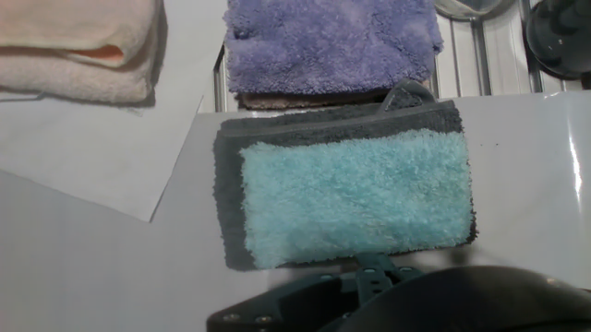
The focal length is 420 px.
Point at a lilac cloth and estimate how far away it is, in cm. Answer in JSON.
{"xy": [328, 41], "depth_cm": 29.7}
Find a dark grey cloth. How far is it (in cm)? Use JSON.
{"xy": [228, 184], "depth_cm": 29.3}
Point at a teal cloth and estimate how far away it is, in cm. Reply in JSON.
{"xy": [355, 192], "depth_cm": 27.1}
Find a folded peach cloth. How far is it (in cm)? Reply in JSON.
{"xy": [78, 46], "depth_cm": 30.3}
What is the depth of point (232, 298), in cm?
33.7
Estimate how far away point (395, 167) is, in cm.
27.1
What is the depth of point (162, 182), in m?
0.349
